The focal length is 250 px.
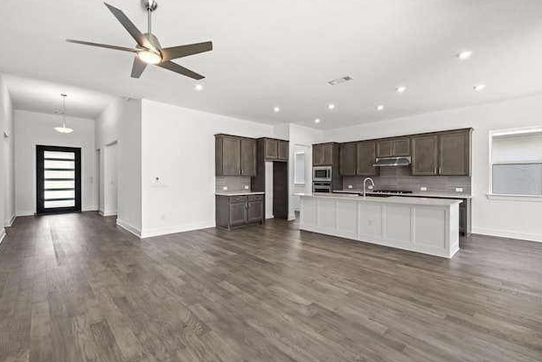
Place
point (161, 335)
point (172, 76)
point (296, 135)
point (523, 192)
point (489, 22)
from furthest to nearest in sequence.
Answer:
1. point (296, 135)
2. point (523, 192)
3. point (172, 76)
4. point (489, 22)
5. point (161, 335)

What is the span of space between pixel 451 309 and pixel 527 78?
4.18 meters

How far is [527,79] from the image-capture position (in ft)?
13.8

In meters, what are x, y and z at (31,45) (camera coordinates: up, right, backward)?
(1.64, -2.89, -3.02)

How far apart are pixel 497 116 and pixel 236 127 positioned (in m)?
6.08

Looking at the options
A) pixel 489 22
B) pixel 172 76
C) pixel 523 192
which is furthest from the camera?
pixel 523 192

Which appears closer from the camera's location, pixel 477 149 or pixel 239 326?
pixel 239 326

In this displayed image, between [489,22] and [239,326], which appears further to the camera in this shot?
[489,22]

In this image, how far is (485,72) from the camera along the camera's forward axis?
3.89 meters

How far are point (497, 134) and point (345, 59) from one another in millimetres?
4566

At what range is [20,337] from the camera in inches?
78.6

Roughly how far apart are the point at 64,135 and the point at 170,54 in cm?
860

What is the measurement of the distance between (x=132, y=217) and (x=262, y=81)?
4178 mm

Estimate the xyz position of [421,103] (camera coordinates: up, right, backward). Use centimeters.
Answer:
(170, 331, -557)

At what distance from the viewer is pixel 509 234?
5343 mm

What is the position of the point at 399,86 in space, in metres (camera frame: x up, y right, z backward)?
(1.68, 2.27, -4.48)

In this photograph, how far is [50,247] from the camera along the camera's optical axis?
446 centimetres

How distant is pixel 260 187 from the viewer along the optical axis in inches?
280

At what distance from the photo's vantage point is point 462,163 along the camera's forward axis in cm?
570

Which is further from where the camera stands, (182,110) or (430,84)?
(182,110)

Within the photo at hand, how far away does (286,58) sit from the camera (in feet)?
11.2

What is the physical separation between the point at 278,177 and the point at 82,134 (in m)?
7.18

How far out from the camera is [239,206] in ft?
20.7
